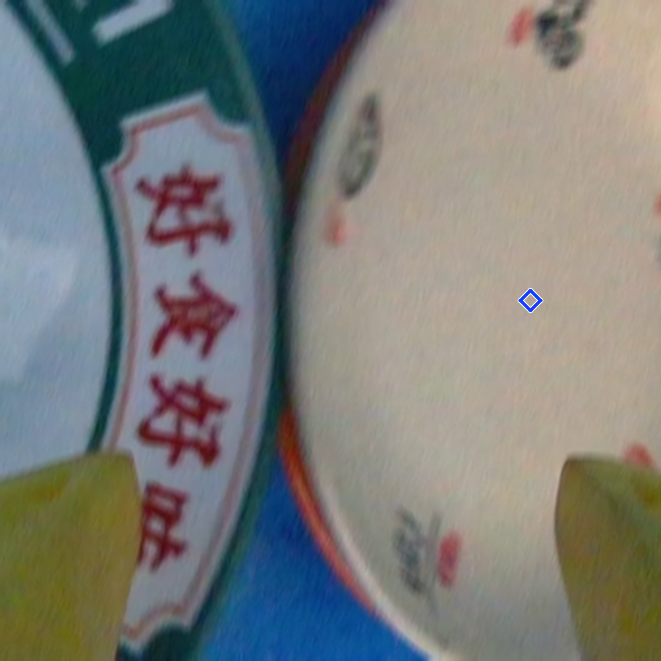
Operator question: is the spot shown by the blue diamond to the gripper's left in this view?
no
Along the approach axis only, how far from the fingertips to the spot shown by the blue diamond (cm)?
7.1 centimeters
